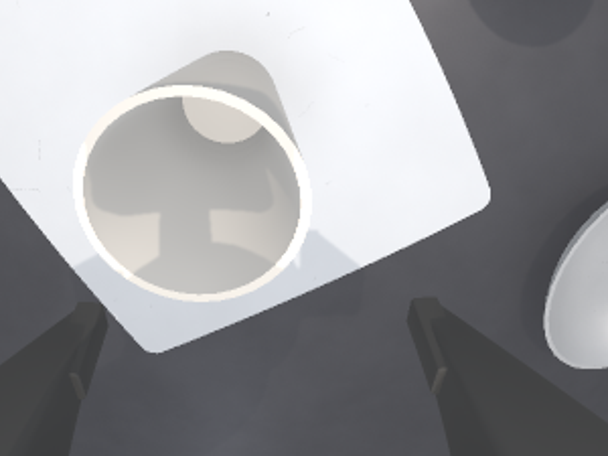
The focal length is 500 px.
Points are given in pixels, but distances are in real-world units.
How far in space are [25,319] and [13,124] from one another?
0.142 metres

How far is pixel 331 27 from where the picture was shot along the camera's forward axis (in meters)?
0.220

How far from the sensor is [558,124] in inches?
9.78

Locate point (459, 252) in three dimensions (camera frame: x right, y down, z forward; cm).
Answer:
(9.1, 1.5, 28.6)

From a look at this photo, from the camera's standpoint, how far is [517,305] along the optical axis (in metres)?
0.309

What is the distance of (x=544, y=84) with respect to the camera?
0.777 ft

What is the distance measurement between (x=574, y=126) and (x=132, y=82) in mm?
236

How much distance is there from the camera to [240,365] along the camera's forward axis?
325 millimetres

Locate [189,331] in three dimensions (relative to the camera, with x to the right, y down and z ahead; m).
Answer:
(-0.072, 0.066, 0.308)

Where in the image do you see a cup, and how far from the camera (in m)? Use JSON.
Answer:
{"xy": [195, 183], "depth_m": 0.206}

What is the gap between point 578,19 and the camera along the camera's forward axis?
0.219 metres

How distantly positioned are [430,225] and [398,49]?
0.327ft

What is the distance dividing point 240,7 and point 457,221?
163mm

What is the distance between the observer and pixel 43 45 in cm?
21.5

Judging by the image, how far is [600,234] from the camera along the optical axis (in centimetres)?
28.0
